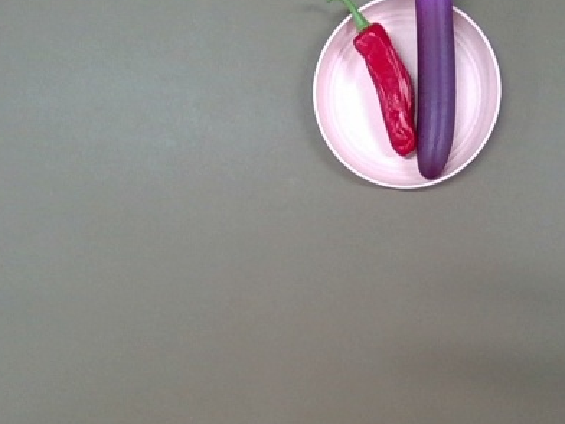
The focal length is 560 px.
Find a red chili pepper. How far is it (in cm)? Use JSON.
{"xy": [389, 75], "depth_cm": 57.2}
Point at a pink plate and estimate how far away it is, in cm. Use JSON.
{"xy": [348, 116], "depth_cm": 60.8}
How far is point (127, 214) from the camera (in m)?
0.64
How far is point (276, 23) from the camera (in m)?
0.60
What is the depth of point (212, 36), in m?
0.60
